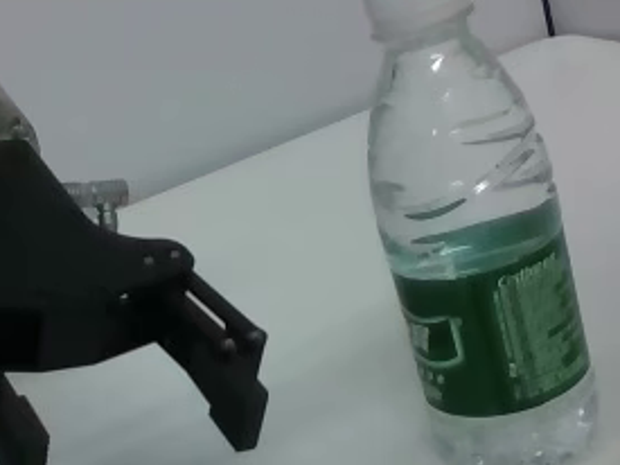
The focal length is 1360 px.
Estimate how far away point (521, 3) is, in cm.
96.1
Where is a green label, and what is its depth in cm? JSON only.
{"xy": [501, 332], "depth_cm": 45.3}
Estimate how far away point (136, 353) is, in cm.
68.7
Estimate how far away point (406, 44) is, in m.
0.431
